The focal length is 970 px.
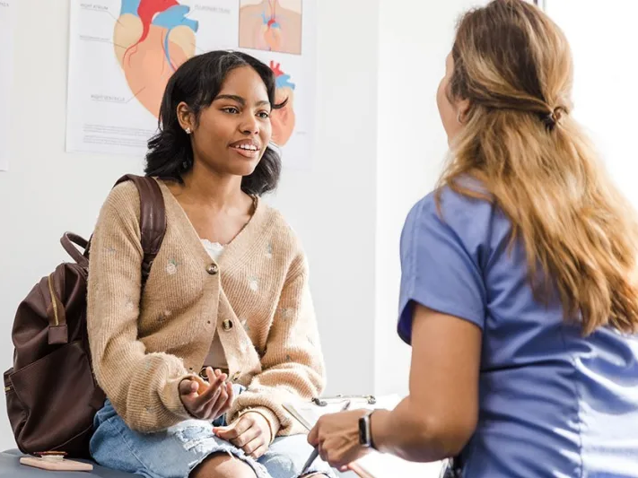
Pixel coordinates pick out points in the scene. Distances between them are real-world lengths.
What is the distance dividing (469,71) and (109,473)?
42.7 inches

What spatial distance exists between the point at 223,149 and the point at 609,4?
1959mm

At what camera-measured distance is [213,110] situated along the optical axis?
226 centimetres

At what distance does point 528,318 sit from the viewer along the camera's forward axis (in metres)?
1.24

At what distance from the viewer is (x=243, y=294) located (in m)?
2.19

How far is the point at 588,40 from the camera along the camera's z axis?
364 cm

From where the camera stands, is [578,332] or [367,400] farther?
[367,400]

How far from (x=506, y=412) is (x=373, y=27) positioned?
2391 mm

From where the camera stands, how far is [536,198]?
125 centimetres

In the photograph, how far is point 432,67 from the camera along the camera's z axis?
3.72m

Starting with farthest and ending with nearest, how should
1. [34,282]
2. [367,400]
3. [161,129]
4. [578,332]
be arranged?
[34,282] > [161,129] > [367,400] > [578,332]

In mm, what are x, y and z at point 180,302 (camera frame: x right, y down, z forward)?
(-301, 139, 2109)

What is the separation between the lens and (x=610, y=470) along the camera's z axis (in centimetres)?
125

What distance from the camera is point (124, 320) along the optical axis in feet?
6.60

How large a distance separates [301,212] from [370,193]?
269 mm

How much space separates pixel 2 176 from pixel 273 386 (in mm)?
1207

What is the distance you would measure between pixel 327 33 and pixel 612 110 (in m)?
1.08

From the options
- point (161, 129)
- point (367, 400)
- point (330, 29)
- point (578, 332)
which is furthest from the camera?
point (330, 29)

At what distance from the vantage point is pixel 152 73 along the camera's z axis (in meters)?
3.09

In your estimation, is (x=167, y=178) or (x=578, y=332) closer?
(x=578, y=332)

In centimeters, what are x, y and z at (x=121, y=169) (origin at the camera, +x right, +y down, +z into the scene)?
(-62, -22, 303)

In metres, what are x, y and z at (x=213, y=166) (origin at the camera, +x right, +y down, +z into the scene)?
(-0.25, -0.17, 2.30)

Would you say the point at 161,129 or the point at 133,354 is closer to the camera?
the point at 133,354
